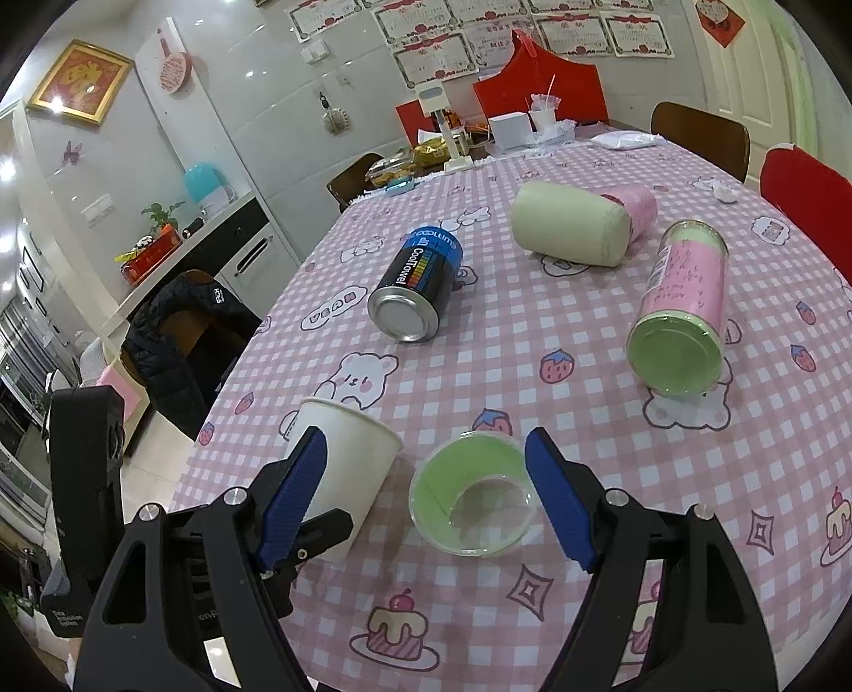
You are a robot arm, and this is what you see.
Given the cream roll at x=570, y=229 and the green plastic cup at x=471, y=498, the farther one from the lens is the cream roll.
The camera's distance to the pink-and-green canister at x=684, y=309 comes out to 13.7 centimetres.
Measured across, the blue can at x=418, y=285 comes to 6.0 centimetres.
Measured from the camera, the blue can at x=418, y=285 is 26.3 centimetres away.
